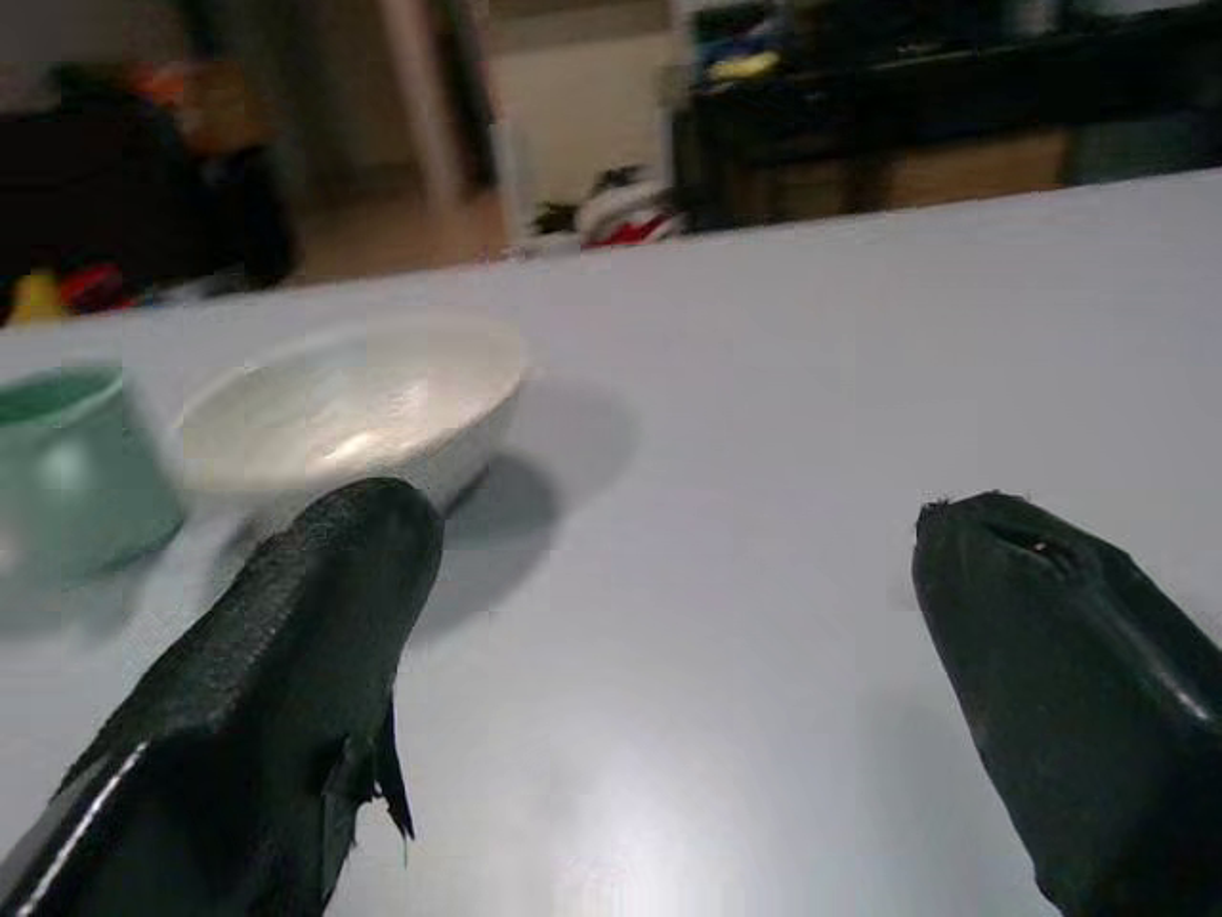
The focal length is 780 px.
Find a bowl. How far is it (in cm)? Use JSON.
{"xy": [354, 413], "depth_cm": 39.6}
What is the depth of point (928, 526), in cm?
9.6
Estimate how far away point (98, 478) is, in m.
0.33
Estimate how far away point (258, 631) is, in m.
0.06
